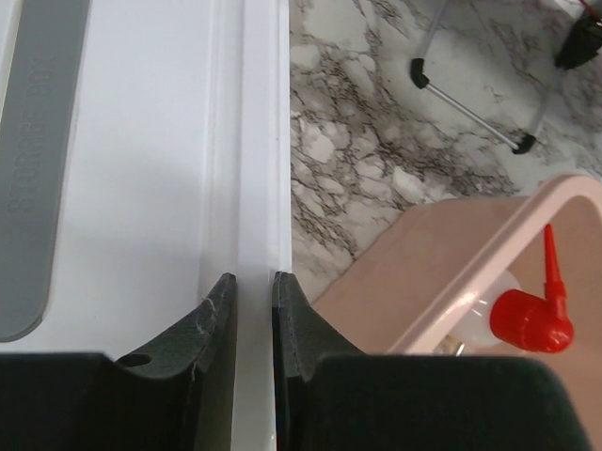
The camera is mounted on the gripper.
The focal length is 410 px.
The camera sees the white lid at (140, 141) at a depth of 7.3in.
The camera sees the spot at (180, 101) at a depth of 7.6in.
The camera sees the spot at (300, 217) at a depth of 12.9in.
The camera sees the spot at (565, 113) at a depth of 17.1in.
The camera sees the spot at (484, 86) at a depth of 15.2in.
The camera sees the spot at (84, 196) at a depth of 7.0in.
